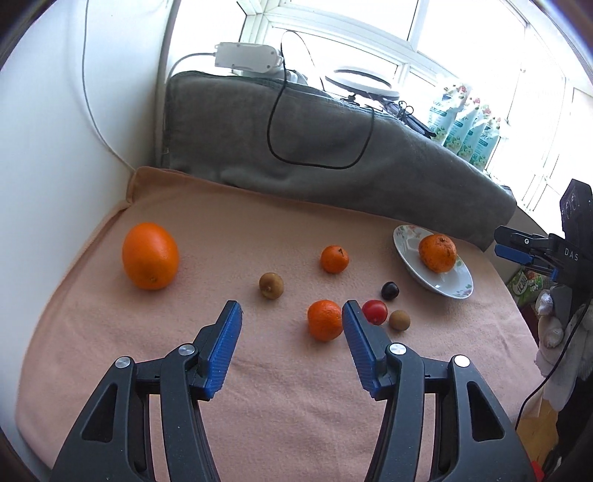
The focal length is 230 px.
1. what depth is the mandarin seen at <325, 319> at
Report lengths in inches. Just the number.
7.9
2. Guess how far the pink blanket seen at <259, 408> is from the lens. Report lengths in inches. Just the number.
5.9
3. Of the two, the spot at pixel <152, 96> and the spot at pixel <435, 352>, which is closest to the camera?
spot at pixel <435, 352>
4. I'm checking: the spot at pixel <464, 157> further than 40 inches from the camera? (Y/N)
N
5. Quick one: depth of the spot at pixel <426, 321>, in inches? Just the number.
10.3
